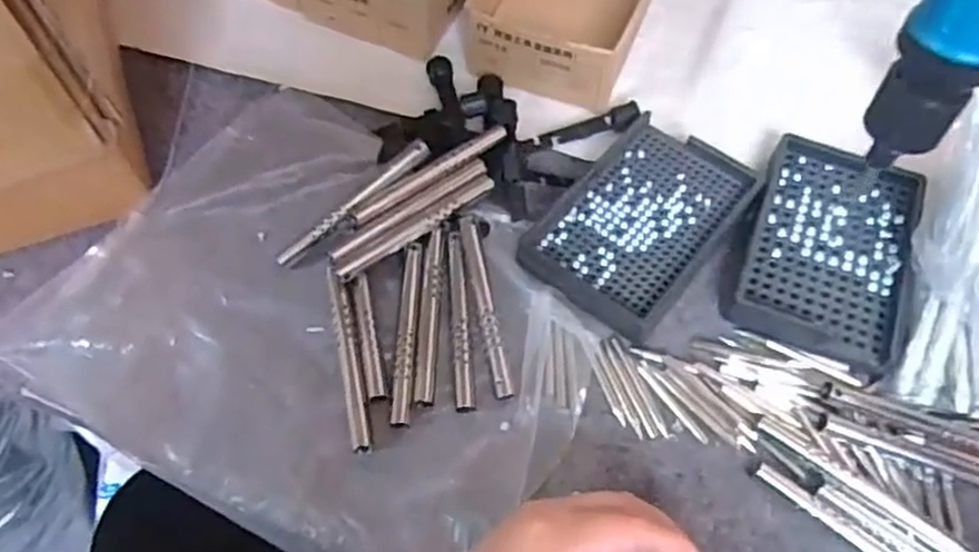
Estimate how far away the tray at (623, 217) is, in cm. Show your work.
Edge pixels: (700, 140), (573, 304)
Real size ≈ 12.5 cm
Size in pixels = √((700 − 573)² + (304 − 140)²) = 207 px
Focal length ≈ 720 px
Distance from the camera = focal length × real size / size in pixels = 720 × 12.5 / 207 = 43.5 cm
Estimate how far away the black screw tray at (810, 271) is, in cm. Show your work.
Edge pixels: (860, 156), (801, 349)
Real size ≈ 11.9 cm
Size in pixels = √((860 − 801)² + (349 − 156)²) = 202 px
Distance from the camera = focal length × real size / size in pixels = 720 × 11.9 / 202 = 42.4 cm
